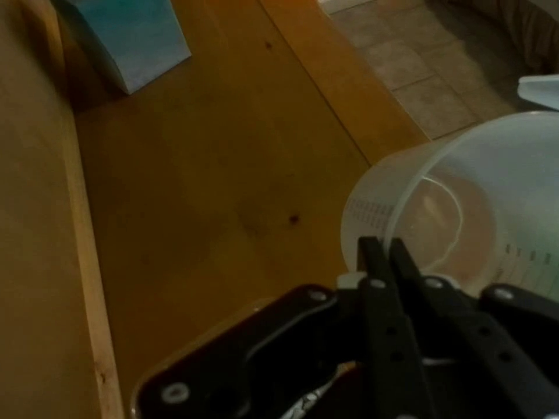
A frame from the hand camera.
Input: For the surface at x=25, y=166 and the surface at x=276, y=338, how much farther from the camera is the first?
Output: 290 millimetres.
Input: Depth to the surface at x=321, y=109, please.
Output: 541 millimetres.
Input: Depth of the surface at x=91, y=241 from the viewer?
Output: 472 millimetres.
